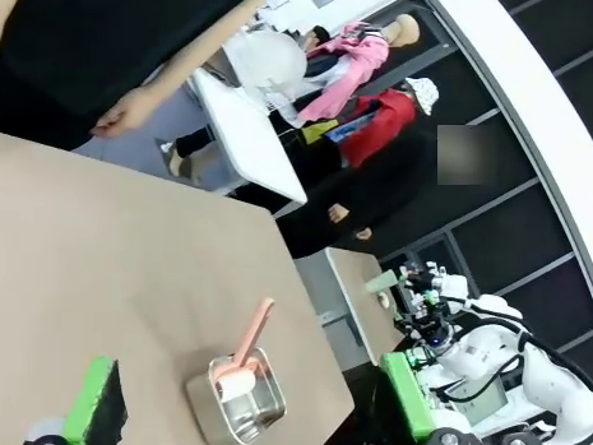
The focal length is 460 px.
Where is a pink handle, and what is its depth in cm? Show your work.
Pixel: (260, 319)
Edge pixels: (237, 365), (269, 298)
Size in pixels = √((269 − 237)² + (365 − 298)²) = 74 px
Real size ≈ 10.7 cm
Distance from the camera = focal length × real size ÷ size in pixels = 460 × 10.7 ÷ 74 = 66.5 cm
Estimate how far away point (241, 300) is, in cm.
89.1
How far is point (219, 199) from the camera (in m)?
1.023
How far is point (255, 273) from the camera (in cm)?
100.5
